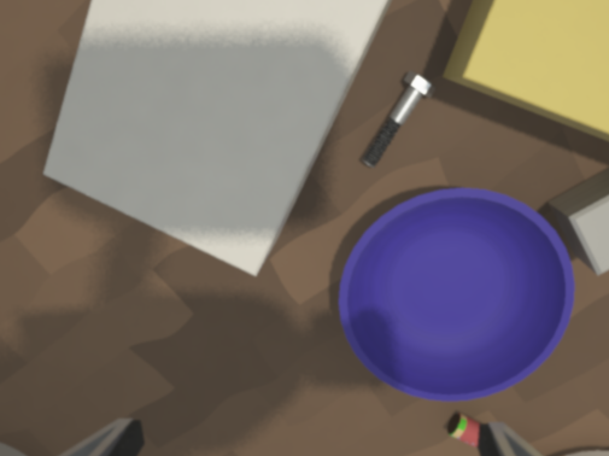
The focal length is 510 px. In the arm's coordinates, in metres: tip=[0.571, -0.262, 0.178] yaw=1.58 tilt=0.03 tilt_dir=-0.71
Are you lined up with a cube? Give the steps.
Cube: pixel (608, 220)
Going straight down, the gripper lands at: (341, 250)
Error right in the picture ≈ 0.089 m
Error up in the picture ≈ 0.018 m
Picture right, in the arm's axes = (cos(yaw), sin(yaw)) = (cos(1.58), sin(1.58)) = (-0.009, 1.000)
Picture up, in the arm's axes = (-sin(yaw), cos(yaw)) = (-1.000, -0.009)
Move = error right × picture right + error up × picture up = 0.089 × (-0.009, 1.000) + 0.018 × (-1.000, -0.009) = (-0.019, 0.089) m
New position = tip + move = (0.571, -0.262) + (-0.019, 0.089) = (0.552, -0.173) m
Distance to move = √((-0.019)² + 0.089²) = 0.091 m
Lined up (within 0.02 m)? 0.091 ≥ 0.02, so no
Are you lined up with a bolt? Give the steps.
Bolt: pixel (399, 116)
Going straight down, the gripper lands at: (341, 250)
Error right in the picture ≈ 0.021 m
Error up in the picture ≈ 0.051 m
Picture right, in the arm's axes = (cos(yaw), sin(yaw)) = (cos(1.58), sin(1.58)) = (-0.009, 1.000)
Picture up, in the arm's axes = (-sin(yaw), cos(yaw)) = (-1.000, -0.009)
Move = error right × picture right + error up × picture up = 0.021 × (-0.009, 1.000) + 0.051 × (-1.000, -0.009) = (-0.051, 0.021) m
New position = tip + move = (0.571, -0.262) + (-0.051, 0.021) = (0.520, -0.241) m
Distance to move = √((-0.051)² + 0.021²) = 0.055 m
Lined up (within 0.02 m)? 0.055 ≥ 0.02, so no
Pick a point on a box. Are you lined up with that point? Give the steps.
Box: pixel (210, 106)
Going straight down, the gripper lands at: (341, 250)
Error right in the picture ≈ -0.034 m
Error up in the picture ≈ 0.056 m
Picture right, in the arm's axes = (cos(yaw), sin(yaw)) = (cos(1.58), sin(1.58)) = (-0.009, 1.000)
Picture up, in the arm's axes = (-sin(yaw), cos(yaw)) = (-1.000, -0.009)
Move = error right × picture right + error up × picture up = -0.034 × (-0.009, 1.000) + 0.056 × (-1.000, -0.009) = (-0.056, -0.035) m
New position = tip + move = (0.571, -0.262) + (-0.056, -0.035) = (0.515, -0.297) m
Distance to move = √((-0.056)² + (-0.035)²) = 0.066 m
Lined up (within 0.02 m)? 0.066 ≥ 0.02, so no
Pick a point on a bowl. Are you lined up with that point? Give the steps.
Bowl: pixel (456, 294)
Going straight down, the gripper lands at: (341, 250)
Error right in the picture ≈ 0.045 m
Error up in the picture ≈ -0.017 m
Picture right, in the arm's axes = (cos(yaw), sin(yaw)) = (cos(1.58), sin(1.58)) = (-0.009, 1.000)
Picture up, in the arm's axes = (-sin(yaw), cos(yaw)) = (-1.000, -0.009)
Move = error right × picture right + error up × picture up = 0.045 × (-0.009, 1.000) + (-0.017) × (-1.000, -0.009) = (0.017, 0.045) m
New position = tip + move = (0.571, -0.262) + (0.017, 0.045) = (0.588, -0.217) m
Distance to move = √(0.017² + 0.045²) = 0.048 m
Lined up (within 0.02 m)? 0.048 ≥ 0.02, so no
